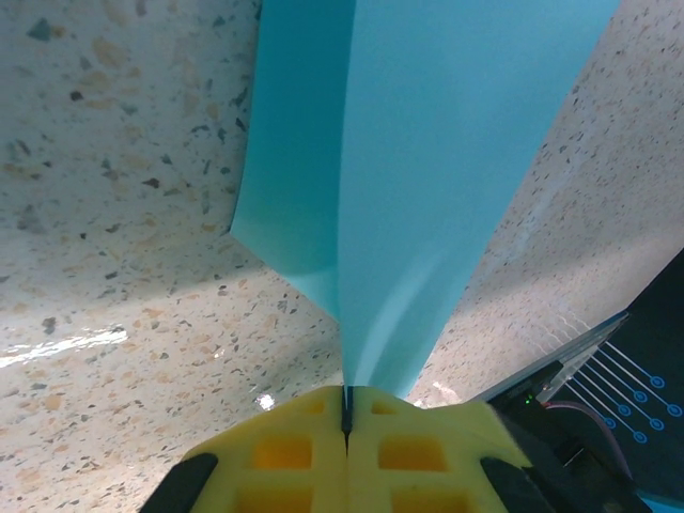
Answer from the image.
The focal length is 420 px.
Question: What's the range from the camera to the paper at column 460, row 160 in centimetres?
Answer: 11.8 cm.

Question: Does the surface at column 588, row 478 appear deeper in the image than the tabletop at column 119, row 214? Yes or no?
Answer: Yes.

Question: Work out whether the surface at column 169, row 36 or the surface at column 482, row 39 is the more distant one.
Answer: The surface at column 482, row 39.

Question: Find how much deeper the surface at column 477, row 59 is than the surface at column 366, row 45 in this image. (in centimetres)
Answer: 2.0 cm.

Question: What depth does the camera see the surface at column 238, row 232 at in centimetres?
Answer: 9.2 cm.

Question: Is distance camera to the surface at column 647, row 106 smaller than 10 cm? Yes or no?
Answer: No.

